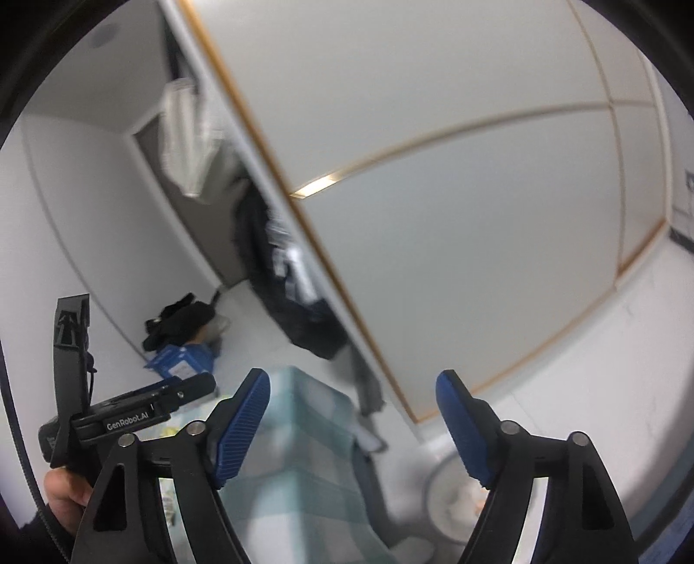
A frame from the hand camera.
The bin at (451, 508) sits 16.1 inches from the camera.
Going straight from the surface at (501, 324) to the surface at (376, 252) covers 11.8 inches.
Comparing how far the surface at (251, 500) and the surface at (501, 324) are from the camera, the farther is the surface at (501, 324).
Measured from the camera, the surface at (376, 252) is 13.3 inches away.
When the surface at (169, 219) and the surface at (367, 244) are compared by camera distance, the farther is the surface at (169, 219).
The camera is separated from the surface at (350, 516) by 12.2 inches.
